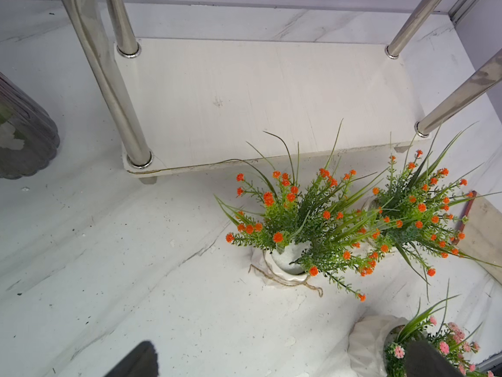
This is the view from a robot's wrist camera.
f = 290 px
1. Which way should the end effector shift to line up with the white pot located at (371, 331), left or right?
Right, judging by the image.
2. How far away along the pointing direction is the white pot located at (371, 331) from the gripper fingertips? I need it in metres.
Approximately 0.208 m.
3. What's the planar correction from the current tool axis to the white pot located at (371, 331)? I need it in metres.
It's 0.111 m to the right and 0.244 m down in the gripper's frame.
